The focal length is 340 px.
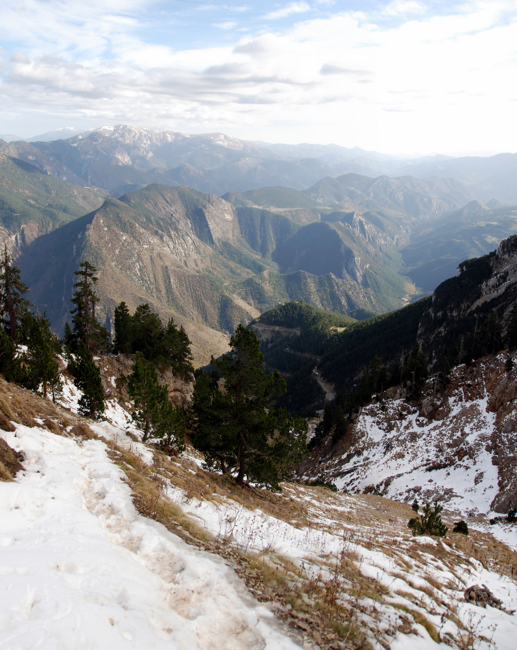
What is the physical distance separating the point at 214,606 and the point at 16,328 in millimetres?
40722

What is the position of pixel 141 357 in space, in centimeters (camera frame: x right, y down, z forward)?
(-1078, 300, 3136)

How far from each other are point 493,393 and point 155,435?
46.7 metres

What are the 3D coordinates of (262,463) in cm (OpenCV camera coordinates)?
(25, 843, 2083)

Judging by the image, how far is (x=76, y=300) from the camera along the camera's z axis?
4288cm

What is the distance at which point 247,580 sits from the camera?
26.3ft

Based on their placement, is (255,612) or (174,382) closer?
(255,612)

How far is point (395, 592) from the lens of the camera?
31.8 feet

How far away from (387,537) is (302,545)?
984cm

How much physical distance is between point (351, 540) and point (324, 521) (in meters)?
6.61

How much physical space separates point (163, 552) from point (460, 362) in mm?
79152

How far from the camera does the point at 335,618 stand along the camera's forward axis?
7133mm

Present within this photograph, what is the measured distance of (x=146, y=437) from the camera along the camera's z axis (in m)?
26.7

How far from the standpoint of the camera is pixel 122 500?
11.0m

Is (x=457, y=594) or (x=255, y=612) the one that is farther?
(x=457, y=594)

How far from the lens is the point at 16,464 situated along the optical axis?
11.6 m

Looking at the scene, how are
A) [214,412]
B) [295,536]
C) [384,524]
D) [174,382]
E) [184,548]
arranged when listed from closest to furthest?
[184,548]
[295,536]
[214,412]
[384,524]
[174,382]

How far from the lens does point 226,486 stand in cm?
1964

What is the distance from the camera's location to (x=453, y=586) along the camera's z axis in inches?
484

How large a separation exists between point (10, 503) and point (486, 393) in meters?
57.1

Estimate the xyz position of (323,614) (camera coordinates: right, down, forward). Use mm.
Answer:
(1359, 6098, 7188)

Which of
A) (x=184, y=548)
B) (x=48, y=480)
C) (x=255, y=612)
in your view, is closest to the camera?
(x=255, y=612)

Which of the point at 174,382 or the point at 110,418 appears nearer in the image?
the point at 110,418
